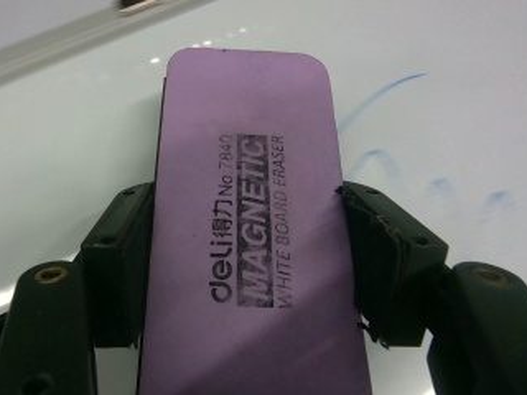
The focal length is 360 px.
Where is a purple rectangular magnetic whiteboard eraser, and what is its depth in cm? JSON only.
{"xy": [252, 333], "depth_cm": 7.5}
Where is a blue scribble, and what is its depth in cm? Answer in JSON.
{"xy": [359, 111], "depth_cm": 14.0}
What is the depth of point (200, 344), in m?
0.073
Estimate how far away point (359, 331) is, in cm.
7.6
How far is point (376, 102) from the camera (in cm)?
14.2
